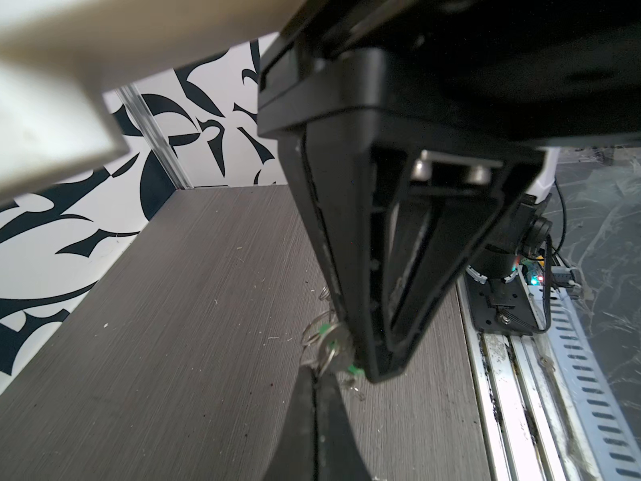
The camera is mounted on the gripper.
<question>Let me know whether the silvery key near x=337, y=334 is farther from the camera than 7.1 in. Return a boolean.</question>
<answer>False</answer>
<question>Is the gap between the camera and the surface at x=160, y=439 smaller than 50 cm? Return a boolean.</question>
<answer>True</answer>
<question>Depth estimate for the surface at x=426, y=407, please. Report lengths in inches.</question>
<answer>12.7 in</answer>
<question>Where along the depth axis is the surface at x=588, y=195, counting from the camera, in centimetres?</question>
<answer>47.6 cm</answer>
